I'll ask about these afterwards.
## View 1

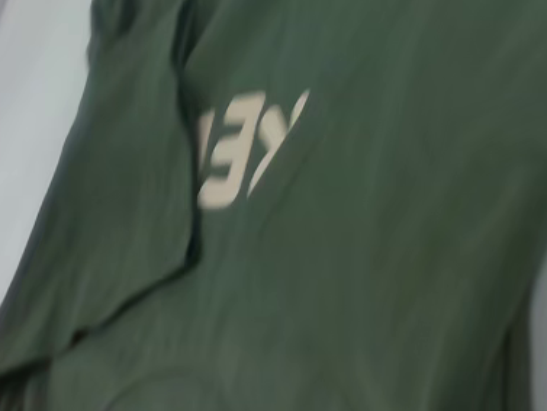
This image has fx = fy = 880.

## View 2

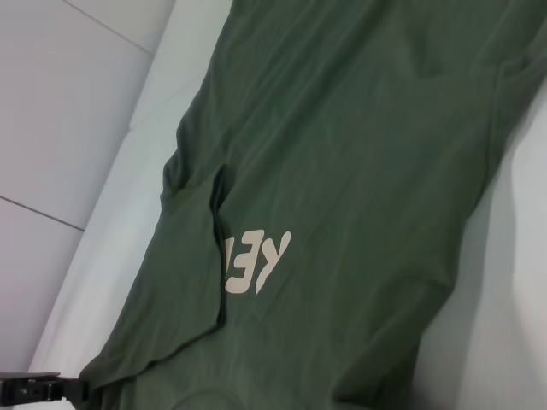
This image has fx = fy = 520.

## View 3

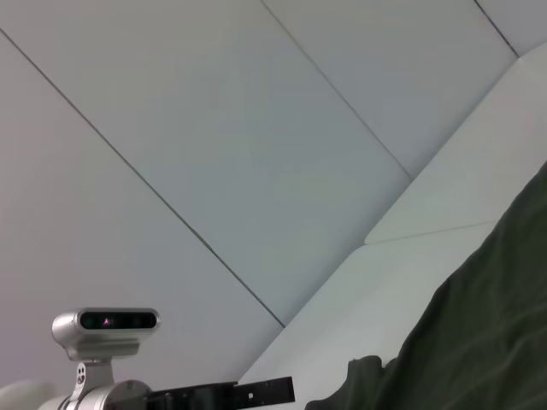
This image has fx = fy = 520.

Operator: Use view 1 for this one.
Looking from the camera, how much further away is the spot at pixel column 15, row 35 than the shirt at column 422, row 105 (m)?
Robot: 0.576
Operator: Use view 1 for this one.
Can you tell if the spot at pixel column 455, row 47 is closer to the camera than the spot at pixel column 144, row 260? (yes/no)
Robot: Yes
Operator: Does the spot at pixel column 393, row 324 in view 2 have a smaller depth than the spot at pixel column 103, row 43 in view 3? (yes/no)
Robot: Yes
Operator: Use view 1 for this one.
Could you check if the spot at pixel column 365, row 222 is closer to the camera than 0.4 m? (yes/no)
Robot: Yes
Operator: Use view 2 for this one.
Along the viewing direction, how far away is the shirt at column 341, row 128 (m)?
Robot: 0.382
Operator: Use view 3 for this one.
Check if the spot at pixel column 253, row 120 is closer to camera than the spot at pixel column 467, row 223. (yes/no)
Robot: No
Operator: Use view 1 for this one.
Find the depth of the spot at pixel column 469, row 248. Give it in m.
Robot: 0.268
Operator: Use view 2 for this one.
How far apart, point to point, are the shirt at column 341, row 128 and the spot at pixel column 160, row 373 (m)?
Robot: 0.260
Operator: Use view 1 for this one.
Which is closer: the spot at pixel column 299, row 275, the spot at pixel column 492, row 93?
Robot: spot at pixel column 492, row 93
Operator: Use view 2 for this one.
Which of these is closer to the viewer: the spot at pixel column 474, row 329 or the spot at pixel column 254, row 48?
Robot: spot at pixel column 474, row 329
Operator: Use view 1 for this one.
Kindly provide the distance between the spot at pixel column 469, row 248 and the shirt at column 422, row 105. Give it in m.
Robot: 0.057
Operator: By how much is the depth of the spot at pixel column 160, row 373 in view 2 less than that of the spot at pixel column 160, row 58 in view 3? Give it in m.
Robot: 0.447
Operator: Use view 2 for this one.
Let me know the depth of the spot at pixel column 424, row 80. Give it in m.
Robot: 0.326
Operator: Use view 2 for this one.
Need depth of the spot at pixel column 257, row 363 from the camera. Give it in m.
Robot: 0.344
